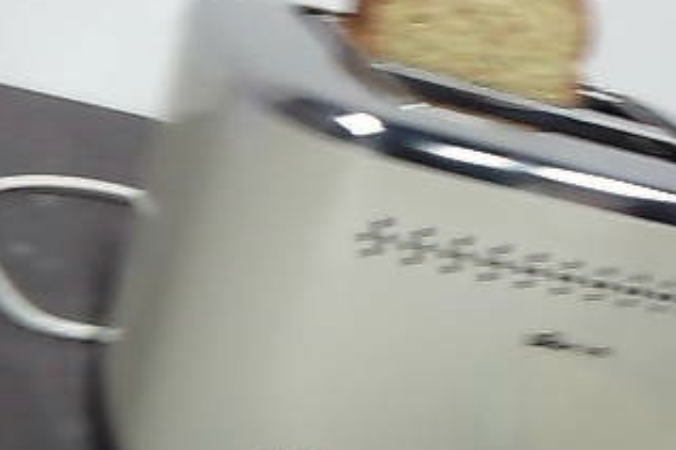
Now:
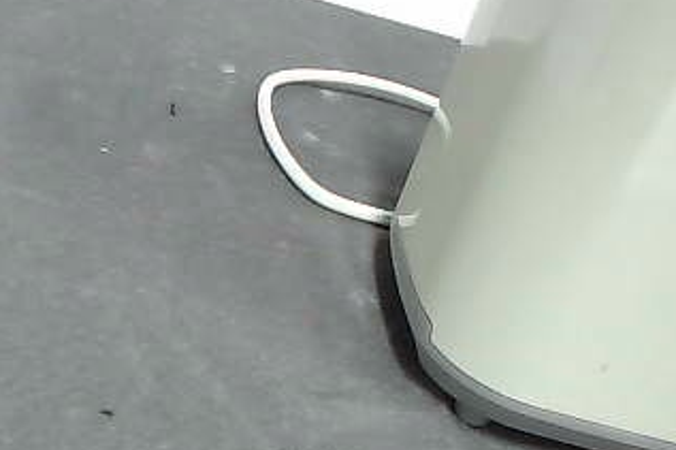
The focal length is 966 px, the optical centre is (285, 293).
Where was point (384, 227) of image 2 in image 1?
[96, 345]
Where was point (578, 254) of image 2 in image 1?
[258, 391]
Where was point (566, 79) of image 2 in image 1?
[226, 230]
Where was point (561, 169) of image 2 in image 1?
[232, 313]
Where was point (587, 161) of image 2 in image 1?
[253, 305]
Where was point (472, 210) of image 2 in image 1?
[159, 349]
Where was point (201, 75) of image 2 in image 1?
out of view
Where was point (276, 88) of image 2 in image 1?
out of view
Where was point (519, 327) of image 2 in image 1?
out of view
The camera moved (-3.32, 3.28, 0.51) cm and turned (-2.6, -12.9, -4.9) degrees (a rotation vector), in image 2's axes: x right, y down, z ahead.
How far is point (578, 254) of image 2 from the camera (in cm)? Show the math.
Match in image 1: (258, 391)
Lens distortion: small
Corrected for the turn = (258, 391) rotated by (2.6, 12.9, 4.9) degrees = (471, 355)
Shift in x = 471 - 578 = -107 px
Pixels from centre = 471 - 285 = 186 px
Depth = (focal length * move right - pixels from centre * move ahead) / shift = (966 * (-3.32) - 186 * 0.51) / (-107) = (-3207.12 - 94.86) / (-107) = -3301.98 / (-107) = 30.9 cm
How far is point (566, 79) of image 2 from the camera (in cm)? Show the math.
Match in image 1: (226, 230)
Lens distortion: small
Corrected for the turn = (226, 230) rotated by (2.6, 12.9, 4.9) degrees = (453, 189)
Shift in x = 453 - 566 = -113 px
Pixels from centre = 453 - 285 = 168 px
Depth = (focal length * move right - pixels from centre * move ahead) / shift = (966 * (-3.32) - 168 * 0.51) / (-113) = (-3207.12 - 85.68) / (-113) = -3292.8 / (-113) = 29.1 cm
